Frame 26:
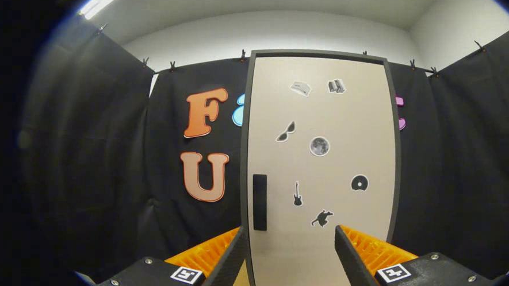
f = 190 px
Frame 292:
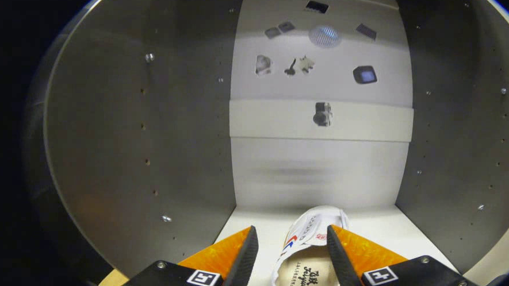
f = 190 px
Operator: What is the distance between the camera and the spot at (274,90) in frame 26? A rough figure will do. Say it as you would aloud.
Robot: forty-two centimetres
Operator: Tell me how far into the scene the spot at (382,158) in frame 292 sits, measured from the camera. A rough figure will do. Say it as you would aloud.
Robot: twenty-eight centimetres
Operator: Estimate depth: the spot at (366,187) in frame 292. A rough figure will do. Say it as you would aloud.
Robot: thirty centimetres
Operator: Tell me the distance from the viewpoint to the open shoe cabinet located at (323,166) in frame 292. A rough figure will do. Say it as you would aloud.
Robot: thirty-one centimetres
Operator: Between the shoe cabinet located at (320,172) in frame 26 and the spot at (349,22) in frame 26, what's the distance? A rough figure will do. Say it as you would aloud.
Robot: one hundred eighty-four centimetres
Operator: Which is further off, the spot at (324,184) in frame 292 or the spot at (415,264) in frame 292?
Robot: the spot at (324,184) in frame 292
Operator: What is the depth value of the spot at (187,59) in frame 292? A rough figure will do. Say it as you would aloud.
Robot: eighteen centimetres
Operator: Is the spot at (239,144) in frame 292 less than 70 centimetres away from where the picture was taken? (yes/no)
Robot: yes
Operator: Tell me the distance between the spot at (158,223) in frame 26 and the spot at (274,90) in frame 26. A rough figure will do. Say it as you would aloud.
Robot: one hundred nine centimetres
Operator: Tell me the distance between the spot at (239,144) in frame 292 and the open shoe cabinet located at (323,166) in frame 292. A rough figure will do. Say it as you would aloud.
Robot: sixteen centimetres
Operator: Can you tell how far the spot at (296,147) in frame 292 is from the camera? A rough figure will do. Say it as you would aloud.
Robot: thirty-two centimetres
